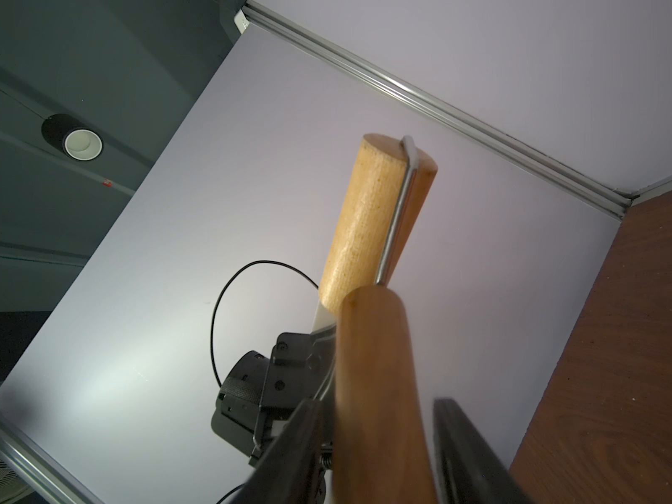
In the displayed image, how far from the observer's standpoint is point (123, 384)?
2.048 feet

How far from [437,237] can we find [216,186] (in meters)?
0.511

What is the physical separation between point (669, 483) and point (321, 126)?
28.96 inches

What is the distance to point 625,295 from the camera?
0.439 meters

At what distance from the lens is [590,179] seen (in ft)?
1.855

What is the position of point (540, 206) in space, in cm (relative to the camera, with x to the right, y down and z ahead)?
(44.9, -9.4, 58.3)

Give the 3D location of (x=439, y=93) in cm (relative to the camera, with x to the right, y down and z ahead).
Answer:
(23.4, -33.1, 61.6)

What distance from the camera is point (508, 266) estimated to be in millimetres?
573

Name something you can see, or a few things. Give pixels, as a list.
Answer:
- darker wooden handle [377, 370]

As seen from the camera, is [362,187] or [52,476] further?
[52,476]

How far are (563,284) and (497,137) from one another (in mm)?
328

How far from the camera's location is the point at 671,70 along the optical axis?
34.4 centimetres

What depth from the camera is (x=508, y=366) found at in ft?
1.773

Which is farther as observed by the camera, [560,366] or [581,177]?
[581,177]

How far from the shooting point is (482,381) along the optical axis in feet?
1.780

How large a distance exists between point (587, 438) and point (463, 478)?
49.1 centimetres

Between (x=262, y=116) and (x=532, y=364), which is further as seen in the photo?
(x=262, y=116)

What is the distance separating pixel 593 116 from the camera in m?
0.459
